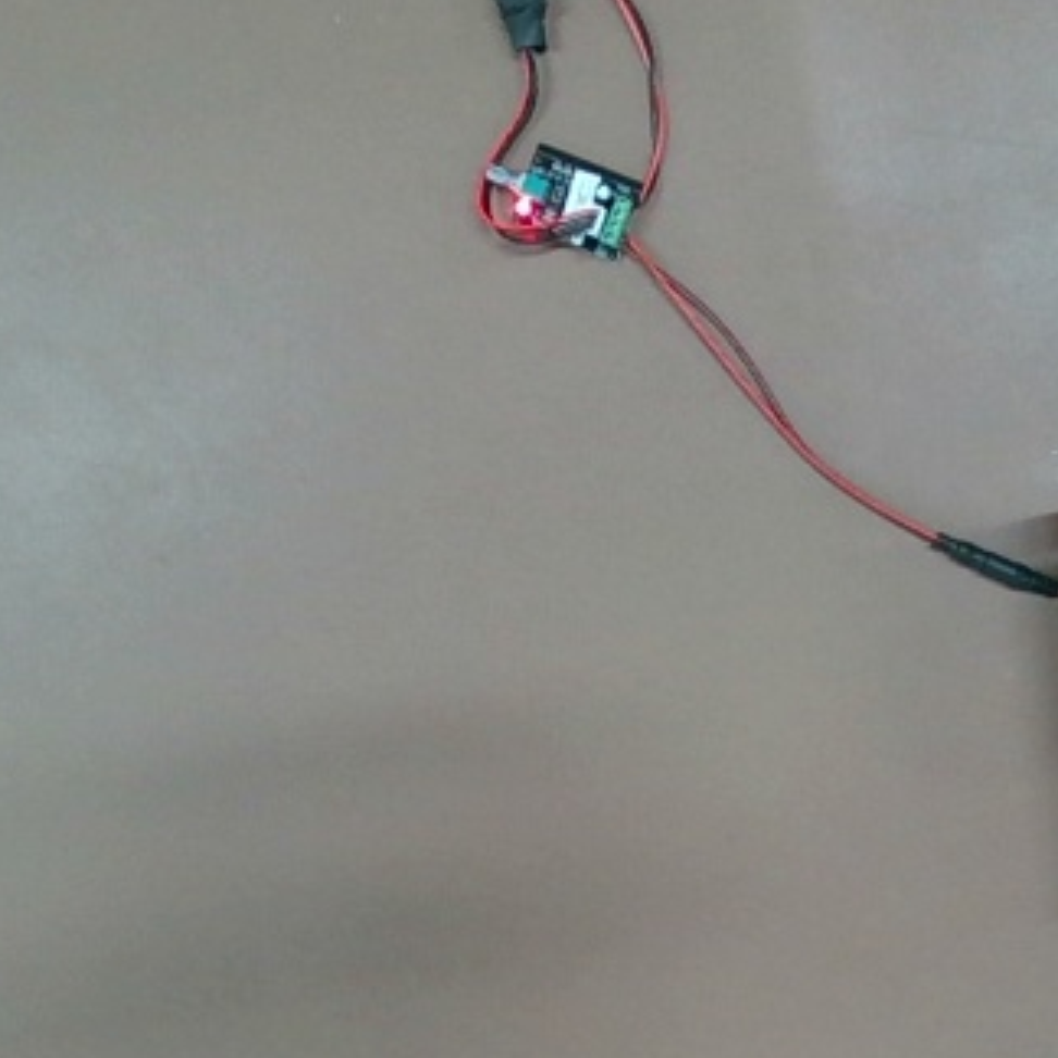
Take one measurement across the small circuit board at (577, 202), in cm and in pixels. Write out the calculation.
Real size ≈ 4.9 cm
Endpoints: (522, 179), (627, 223)
Apparent size = √((627 - 522)² + (223 - 179)²) = 114 px
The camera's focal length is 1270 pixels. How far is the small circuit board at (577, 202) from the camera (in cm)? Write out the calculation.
Depth = focal length × real size / apparent size = 1270 × 4.9 / 114 = 54.6 cm
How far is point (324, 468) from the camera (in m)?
0.578
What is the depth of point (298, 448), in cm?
57.7
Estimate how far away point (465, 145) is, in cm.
55.3
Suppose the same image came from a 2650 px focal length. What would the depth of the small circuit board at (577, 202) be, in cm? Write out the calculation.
Depth = focal length × real size / apparent size = 2650 × 4.9 / 114 = 113.9 cm
